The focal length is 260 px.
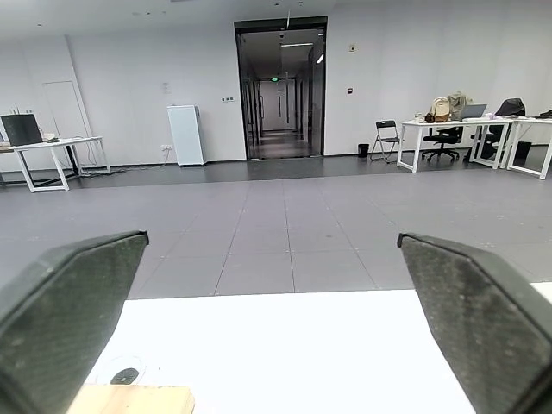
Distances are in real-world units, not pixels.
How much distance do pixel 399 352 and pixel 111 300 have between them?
34.0cm

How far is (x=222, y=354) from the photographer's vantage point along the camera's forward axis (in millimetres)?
325

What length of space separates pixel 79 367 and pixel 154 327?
0.358 metres

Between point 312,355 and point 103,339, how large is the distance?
0.294m

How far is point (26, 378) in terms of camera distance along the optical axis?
0.154 feet

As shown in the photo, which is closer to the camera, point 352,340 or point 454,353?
point 454,353

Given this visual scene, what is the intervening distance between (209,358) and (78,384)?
294mm

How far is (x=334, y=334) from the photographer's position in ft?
1.133

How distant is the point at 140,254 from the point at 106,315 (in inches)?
0.93

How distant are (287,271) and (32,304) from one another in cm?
176.1

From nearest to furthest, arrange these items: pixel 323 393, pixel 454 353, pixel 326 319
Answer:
pixel 454 353 < pixel 323 393 < pixel 326 319

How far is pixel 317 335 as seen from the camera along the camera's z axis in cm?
34.7

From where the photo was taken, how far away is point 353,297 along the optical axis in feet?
1.343

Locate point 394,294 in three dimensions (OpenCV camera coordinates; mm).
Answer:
(189, 115, 413)

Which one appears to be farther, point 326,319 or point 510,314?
point 326,319

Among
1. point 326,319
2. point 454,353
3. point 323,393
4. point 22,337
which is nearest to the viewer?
point 22,337

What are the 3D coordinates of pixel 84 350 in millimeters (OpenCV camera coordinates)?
(-46, 31, 63)

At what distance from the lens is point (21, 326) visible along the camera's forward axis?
4.7 centimetres

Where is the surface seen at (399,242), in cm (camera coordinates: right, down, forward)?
(4.5, 0.8, 9.4)

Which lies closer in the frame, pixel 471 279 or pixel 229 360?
pixel 471 279

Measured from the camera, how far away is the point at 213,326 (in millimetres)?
369

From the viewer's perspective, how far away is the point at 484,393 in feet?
0.188

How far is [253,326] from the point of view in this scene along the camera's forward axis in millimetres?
365
